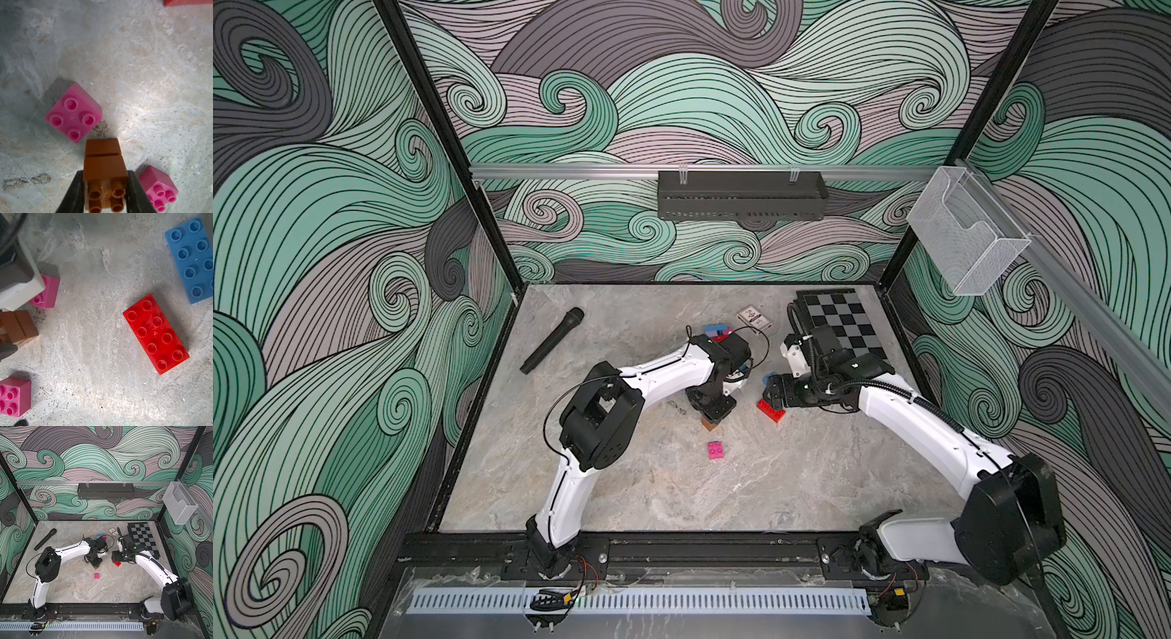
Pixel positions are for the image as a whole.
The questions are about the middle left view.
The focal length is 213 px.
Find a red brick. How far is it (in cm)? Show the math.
Pixel: (155, 333)
Endpoints: (140, 343), (171, 325)
Size in the image = √((171 − 140)² + (343 − 325)²) = 36 px
Real size ≈ 3.1 cm
Depth = focal length × real size / size in the image = 213 × 3.1 / 36 = 18.3 cm
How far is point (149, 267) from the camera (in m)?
0.204
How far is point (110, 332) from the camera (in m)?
0.217
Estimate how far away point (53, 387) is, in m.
0.236
